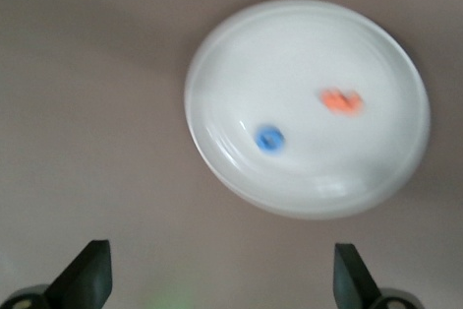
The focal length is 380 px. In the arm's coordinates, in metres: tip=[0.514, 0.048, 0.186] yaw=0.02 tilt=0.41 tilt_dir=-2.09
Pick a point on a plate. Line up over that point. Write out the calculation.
Plate: at (309, 110)
Going straight down, the gripper lands at: (284, 86)
Offset right in the image ≈ 0.024 m
Offset up in the image ≈ -0.022 m
Image right, in the arm's axes = (cos(yaw), sin(yaw)) = (cos(0.02), sin(0.02)) = (1.000, 0.020)
Image up, in the arm's axes = (-sin(yaw), cos(yaw)) = (-0.020, 1.000)
Move = offset right × image right + offset up × image up = 0.024 × (1.000, 0.020) + (-0.022) × (-0.020, 1.000) = (0.024, -0.022) m
Goal = tip + move = (0.514, 0.048) + (0.024, -0.022) = (0.538, 0.026) m
Distance to move = √(0.024² + (-0.022)²) = 0.033 m
Already lined up (within 0.02 m)? 0.033 ≥ 0.02, so no
